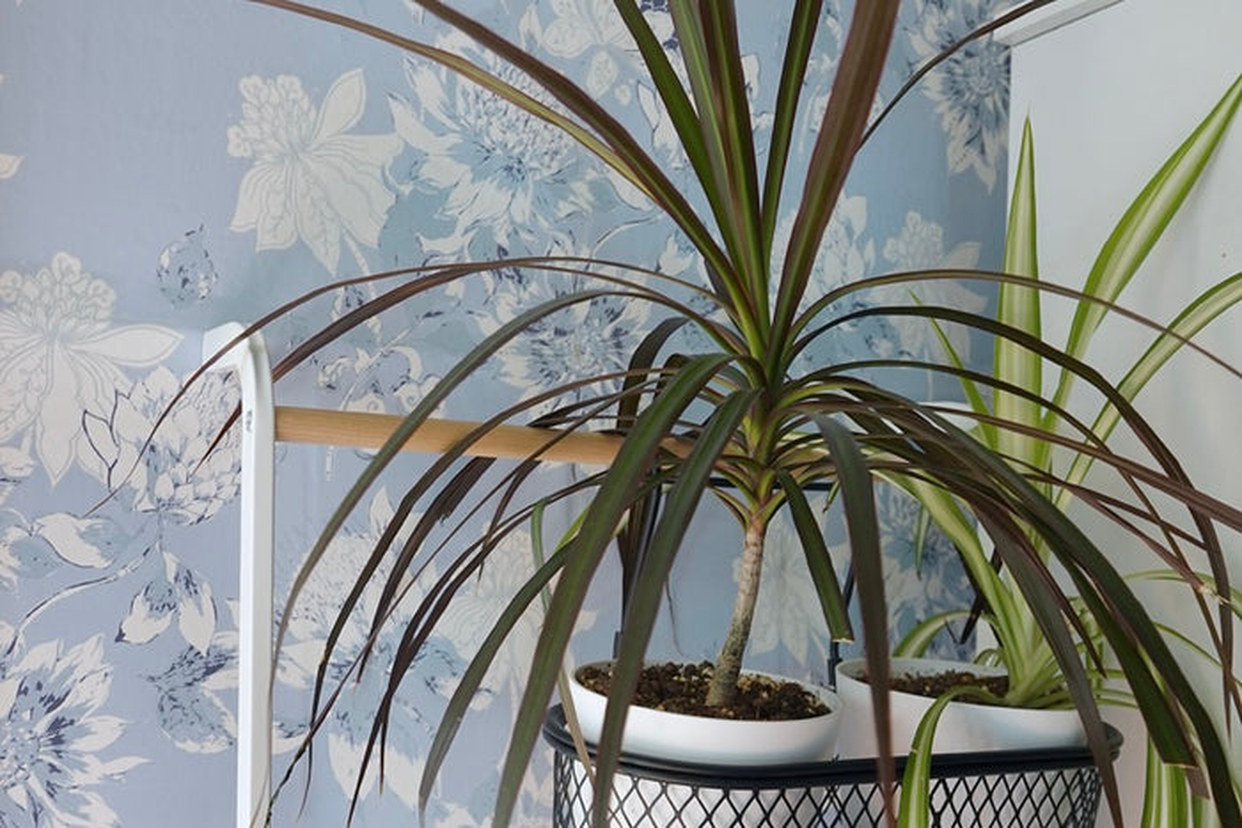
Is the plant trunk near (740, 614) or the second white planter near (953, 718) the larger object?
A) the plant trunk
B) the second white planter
B)
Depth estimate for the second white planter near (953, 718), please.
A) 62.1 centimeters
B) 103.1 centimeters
B)
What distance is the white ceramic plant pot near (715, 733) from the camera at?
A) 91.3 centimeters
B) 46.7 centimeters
A)
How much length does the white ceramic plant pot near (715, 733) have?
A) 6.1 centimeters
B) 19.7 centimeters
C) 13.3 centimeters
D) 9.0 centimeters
C)
